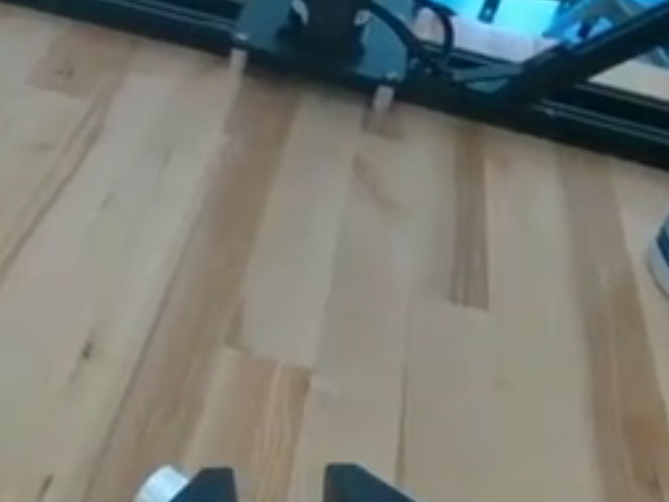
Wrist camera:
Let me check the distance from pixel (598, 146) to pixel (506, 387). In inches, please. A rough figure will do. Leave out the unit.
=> 11
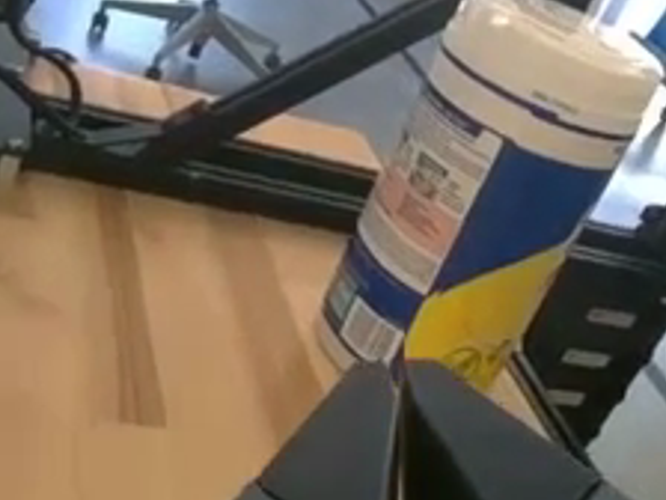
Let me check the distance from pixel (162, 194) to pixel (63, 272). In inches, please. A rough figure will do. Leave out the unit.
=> 5
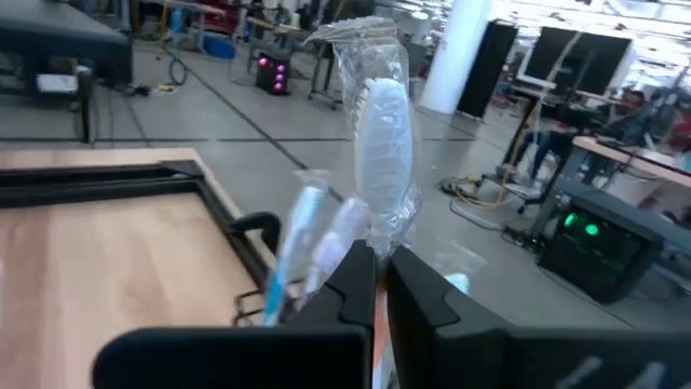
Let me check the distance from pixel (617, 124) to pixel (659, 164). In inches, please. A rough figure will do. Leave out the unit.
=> 32
